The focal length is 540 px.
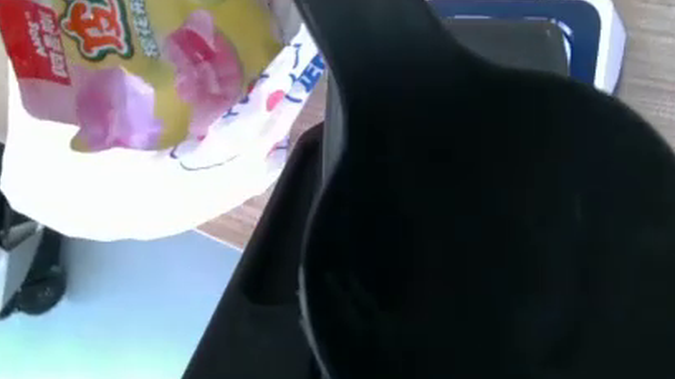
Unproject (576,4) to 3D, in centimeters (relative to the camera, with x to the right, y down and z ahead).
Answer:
(10.1, -7.8, 21.7)

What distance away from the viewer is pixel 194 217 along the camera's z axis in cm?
35.3

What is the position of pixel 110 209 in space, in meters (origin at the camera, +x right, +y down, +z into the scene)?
(-0.124, 0.011, 0.305)

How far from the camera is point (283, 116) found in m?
0.33

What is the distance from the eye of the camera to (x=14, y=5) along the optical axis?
0.698ft

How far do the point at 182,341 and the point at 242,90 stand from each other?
1.06 m

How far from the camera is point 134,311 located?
4.472ft

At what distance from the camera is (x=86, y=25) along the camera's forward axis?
272 millimetres

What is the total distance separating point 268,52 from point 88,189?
145mm

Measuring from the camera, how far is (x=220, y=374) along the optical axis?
0.07 m

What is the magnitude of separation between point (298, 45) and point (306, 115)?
3.05 inches

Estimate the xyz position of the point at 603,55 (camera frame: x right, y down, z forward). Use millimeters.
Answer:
(110, -56, 214)

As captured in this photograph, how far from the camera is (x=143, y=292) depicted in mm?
1346

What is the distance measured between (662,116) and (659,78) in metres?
0.02

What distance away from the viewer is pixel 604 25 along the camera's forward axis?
21.3 centimetres

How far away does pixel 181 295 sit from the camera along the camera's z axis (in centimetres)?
128.1
